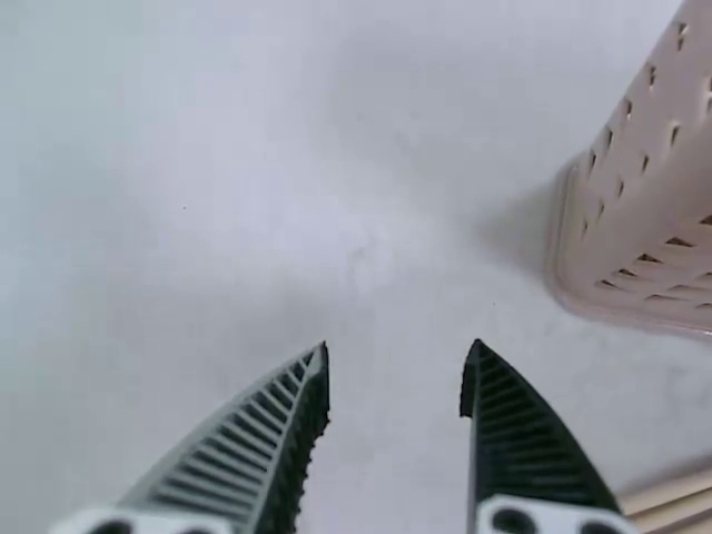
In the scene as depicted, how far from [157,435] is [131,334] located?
4.4 centimetres

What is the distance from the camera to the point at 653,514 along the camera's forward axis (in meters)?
0.17

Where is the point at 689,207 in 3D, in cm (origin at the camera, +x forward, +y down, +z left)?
(11.2, -1.4, -7.4)

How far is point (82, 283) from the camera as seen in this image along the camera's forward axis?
0.22 meters

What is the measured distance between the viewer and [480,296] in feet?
0.65

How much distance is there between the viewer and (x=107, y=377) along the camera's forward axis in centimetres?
21.0

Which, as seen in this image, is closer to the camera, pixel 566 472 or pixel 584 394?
pixel 566 472

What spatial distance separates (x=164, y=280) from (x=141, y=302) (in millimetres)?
13

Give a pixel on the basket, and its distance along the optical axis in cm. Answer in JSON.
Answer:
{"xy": [645, 223], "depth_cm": 12.9}

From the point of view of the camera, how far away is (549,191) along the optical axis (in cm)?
20.4

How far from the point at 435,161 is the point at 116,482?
18.3 cm

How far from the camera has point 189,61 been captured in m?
0.24

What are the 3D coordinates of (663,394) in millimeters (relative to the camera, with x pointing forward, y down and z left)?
(181, 45, -110)

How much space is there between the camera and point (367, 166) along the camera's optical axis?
0.22 m

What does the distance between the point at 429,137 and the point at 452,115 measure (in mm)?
14

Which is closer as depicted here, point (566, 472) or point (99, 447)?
point (566, 472)

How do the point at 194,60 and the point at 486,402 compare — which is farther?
the point at 194,60

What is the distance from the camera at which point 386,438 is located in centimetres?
18.9
